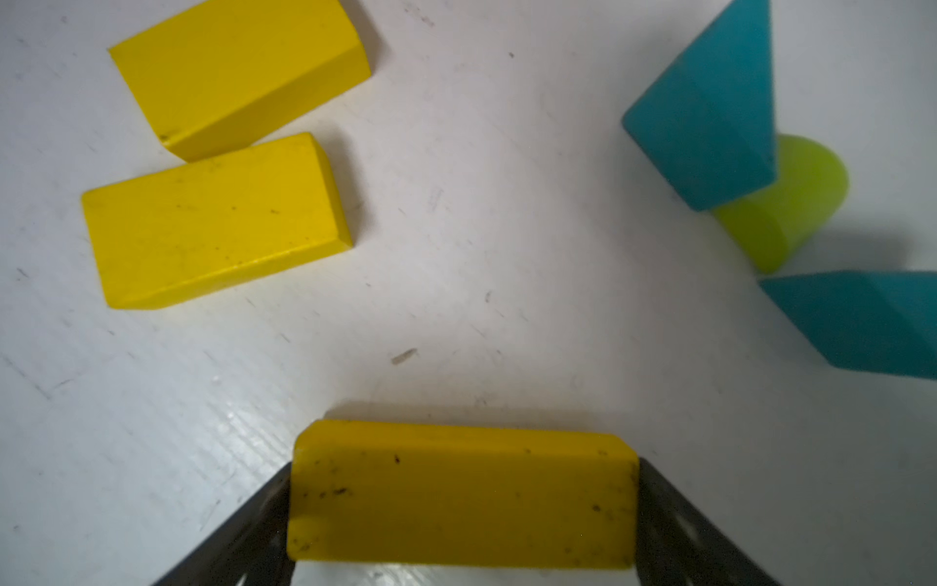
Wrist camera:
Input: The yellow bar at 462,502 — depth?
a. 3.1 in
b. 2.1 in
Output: a
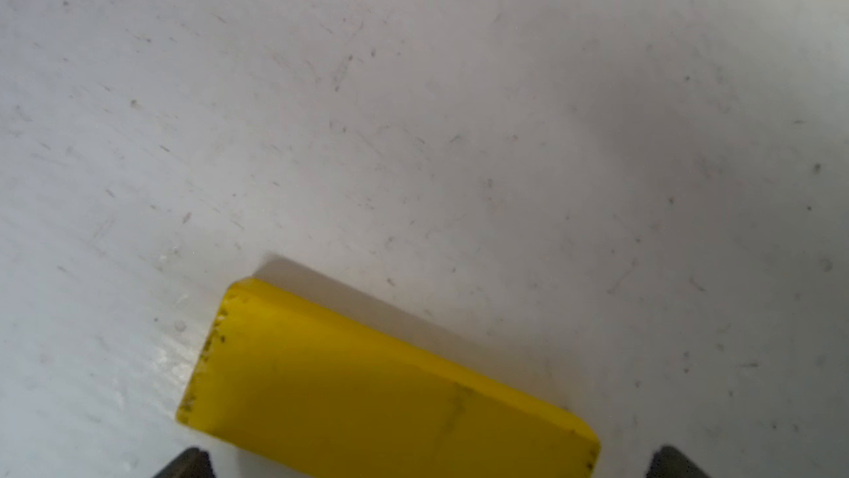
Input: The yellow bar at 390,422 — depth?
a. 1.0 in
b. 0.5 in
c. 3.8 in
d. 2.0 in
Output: c
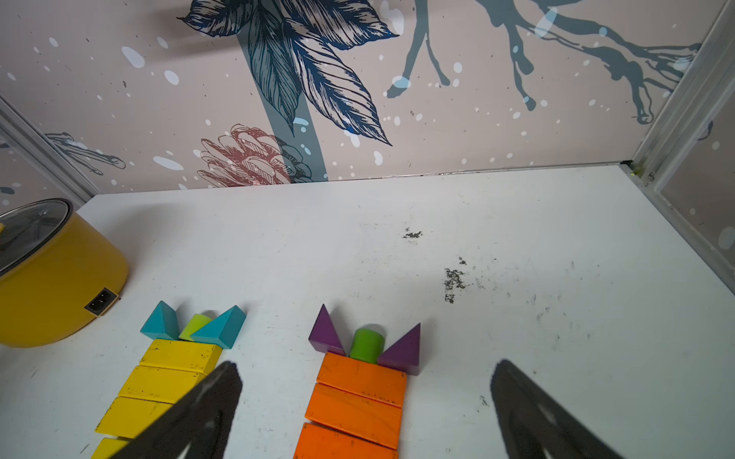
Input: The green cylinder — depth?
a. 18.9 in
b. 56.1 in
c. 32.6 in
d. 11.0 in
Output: d
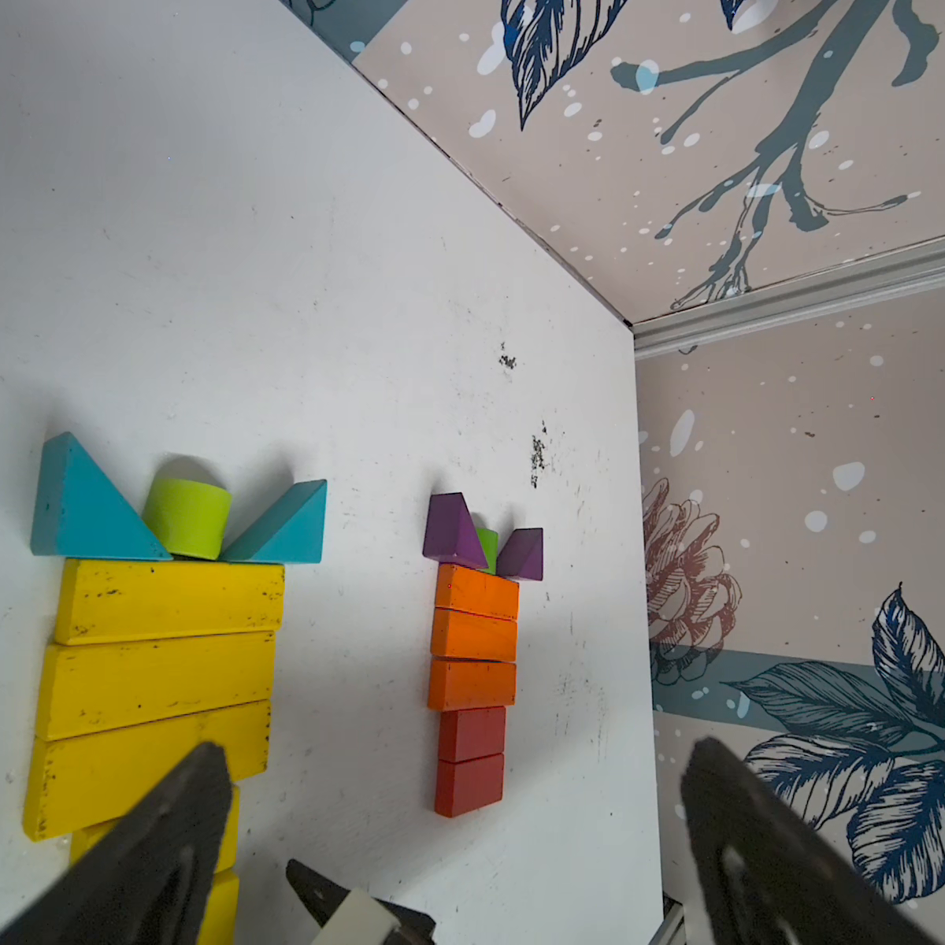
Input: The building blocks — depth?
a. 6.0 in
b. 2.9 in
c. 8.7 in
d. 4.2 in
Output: c
